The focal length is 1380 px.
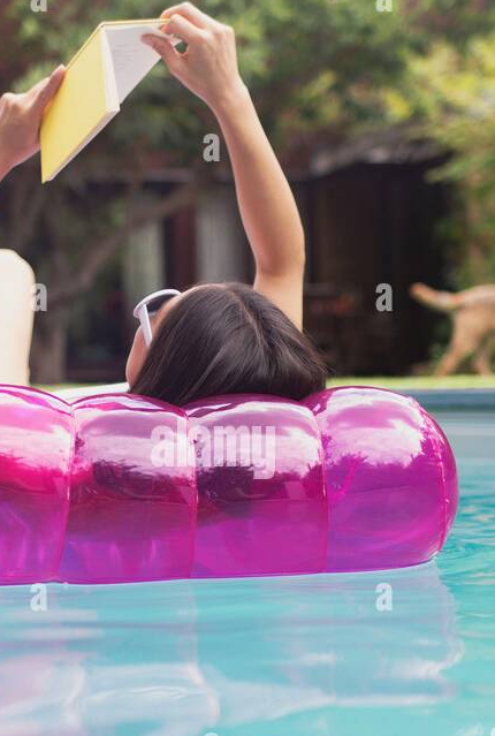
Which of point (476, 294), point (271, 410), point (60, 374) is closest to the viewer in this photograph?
point (271, 410)

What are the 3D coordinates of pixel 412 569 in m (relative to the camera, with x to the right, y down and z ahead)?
(0.51, 0.63, 4.28)

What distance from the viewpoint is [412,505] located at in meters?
3.60

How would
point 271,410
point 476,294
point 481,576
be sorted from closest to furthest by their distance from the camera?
point 271,410, point 481,576, point 476,294

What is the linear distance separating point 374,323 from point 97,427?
51.2ft

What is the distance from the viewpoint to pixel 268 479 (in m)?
3.42

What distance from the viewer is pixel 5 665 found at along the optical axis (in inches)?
120

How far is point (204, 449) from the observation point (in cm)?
341

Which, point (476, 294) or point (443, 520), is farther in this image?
point (476, 294)

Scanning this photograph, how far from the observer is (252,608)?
362 cm

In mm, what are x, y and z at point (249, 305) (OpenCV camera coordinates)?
(4, -161, 3669)

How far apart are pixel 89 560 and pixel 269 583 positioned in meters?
0.67

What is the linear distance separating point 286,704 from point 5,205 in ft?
53.3

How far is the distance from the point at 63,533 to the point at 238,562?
470 millimetres

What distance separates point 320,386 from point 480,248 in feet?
46.7

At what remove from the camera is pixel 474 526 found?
5400 mm

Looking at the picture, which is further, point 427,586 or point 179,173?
point 179,173

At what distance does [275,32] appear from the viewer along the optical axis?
54.1ft

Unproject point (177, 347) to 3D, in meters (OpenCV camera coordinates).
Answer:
(-0.18, -0.05, 3.63)

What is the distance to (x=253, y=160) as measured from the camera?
3764 mm

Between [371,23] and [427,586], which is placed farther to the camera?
[371,23]

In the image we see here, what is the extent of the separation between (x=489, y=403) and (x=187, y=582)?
5.79 meters

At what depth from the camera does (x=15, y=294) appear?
4.75 m
